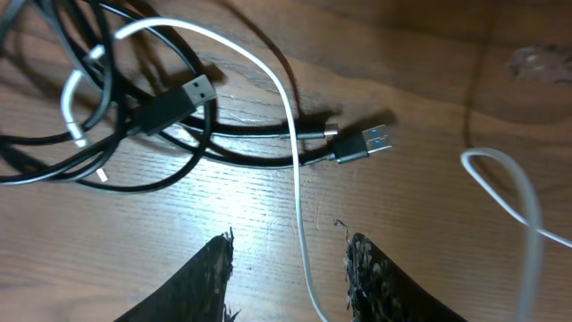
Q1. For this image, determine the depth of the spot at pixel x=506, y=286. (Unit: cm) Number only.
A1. 21.8

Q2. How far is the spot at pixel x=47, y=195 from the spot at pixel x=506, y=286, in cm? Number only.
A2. 33.4

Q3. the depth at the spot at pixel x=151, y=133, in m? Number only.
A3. 0.142

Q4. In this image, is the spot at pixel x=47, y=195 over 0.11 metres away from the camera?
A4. Yes

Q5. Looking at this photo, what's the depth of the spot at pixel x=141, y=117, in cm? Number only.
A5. 14.0

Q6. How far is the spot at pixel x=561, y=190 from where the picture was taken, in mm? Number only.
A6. 177

